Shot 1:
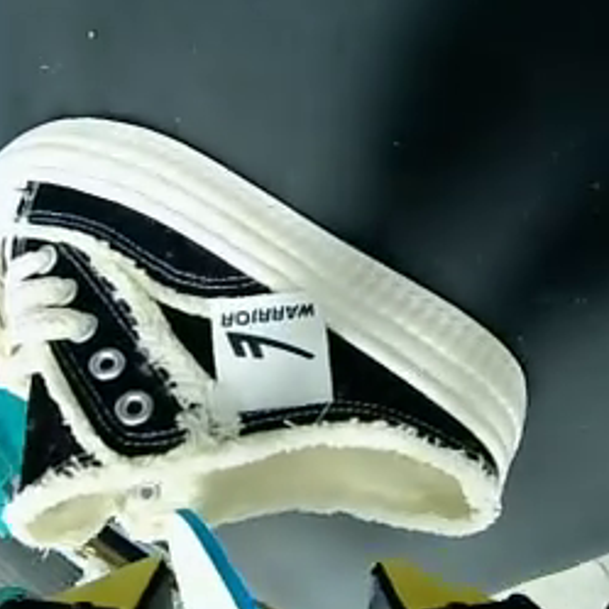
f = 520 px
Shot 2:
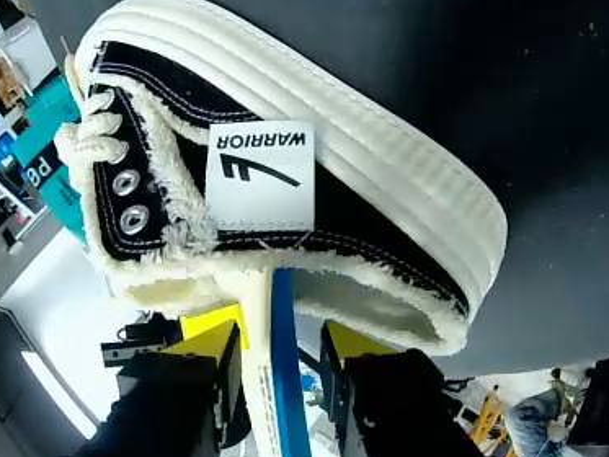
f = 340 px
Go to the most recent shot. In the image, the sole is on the right.
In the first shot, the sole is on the left.
